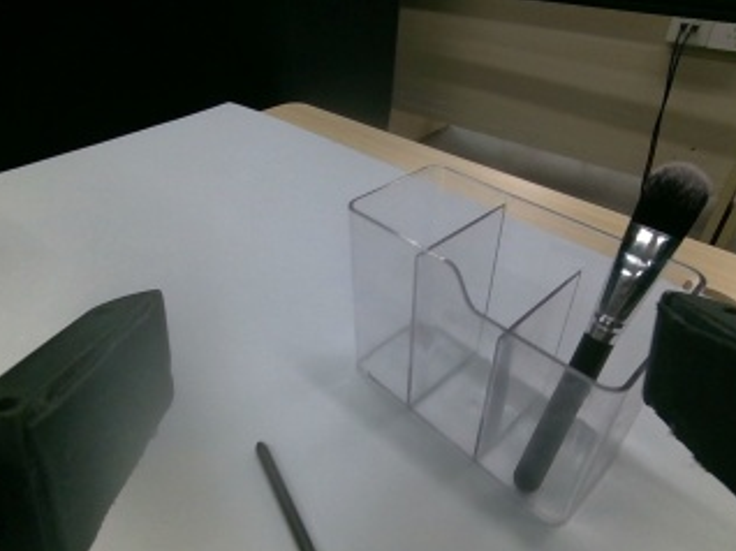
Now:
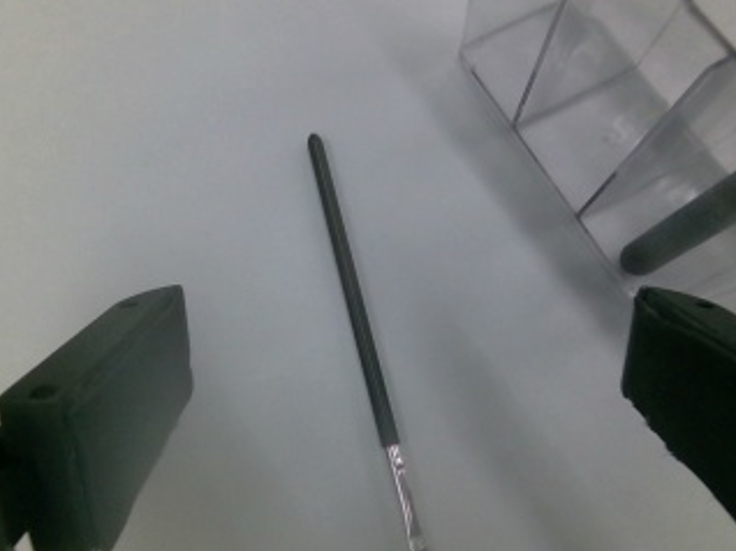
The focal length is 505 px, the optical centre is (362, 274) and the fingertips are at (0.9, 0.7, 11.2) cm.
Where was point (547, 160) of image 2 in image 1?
[440, 425]
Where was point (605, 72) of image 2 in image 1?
[457, 359]
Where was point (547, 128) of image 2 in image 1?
[432, 403]
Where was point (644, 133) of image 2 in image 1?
[486, 387]
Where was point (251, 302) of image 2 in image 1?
out of view
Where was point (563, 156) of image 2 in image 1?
[450, 419]
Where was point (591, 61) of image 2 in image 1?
[445, 353]
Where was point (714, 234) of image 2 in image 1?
[561, 443]
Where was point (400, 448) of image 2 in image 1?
out of view
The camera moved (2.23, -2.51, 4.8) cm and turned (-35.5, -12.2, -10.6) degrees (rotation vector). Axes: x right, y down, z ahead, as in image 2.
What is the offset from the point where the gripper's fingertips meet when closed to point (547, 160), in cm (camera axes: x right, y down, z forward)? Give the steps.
In image 1: (440, 425)
Lens distortion: small
With the camera's turn undone = (440, 425) rotated by (35.5, 12.2, 10.6) degrees = (558, 126)
Shift in y = 126 - 160 = -34 px
Pixels from centre = 126 - 274 = -148 px
Depth = (focal length * move down - pixels from centre * move ahead) / shift = (505 * (-2.51) - (-148) * 4.8) / (-34) = (-1267.55 - (-710.4)) / (-34) = -557.15 / (-34) = 16.4 cm
Right of the camera = (x - centre x) * depth / focal length = (547 - 362) * 16.4 / 505 = 6.0 cm
Down from the camera = (y - centre y) * depth / focal length = (160 - 274) * 16.4 / 505 = -3.7 cm
Offset = (right, down, depth) - fingertips = (6.0, -3.7, 16.4) - (0.9, 0.7, 11.2) = (5.1, -4.4, 5.2) cm
Between the fingers? no
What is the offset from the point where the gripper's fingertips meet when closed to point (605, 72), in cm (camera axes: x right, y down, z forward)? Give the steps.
In image 1: (457, 359)
Lens distortion: small, but the parallax is too slight for a reliable depth
Estimated depth ~ 12.7 cm
Right of the camera = (x - centre x) * depth / focal length = (605 - 362) * 12.7 / 505 = 6.1 cm
Down from the camera = (y - centre y) * depth / focal length = (72 - 274) * 12.7 / 505 = -5.1 cm
Offset = (right, down, depth) - fingertips = (6.1, -5.1, 12.7) - (0.9, 0.7, 11.2) = (5.2, -5.8, 1.5) cm
Between the fingers? no
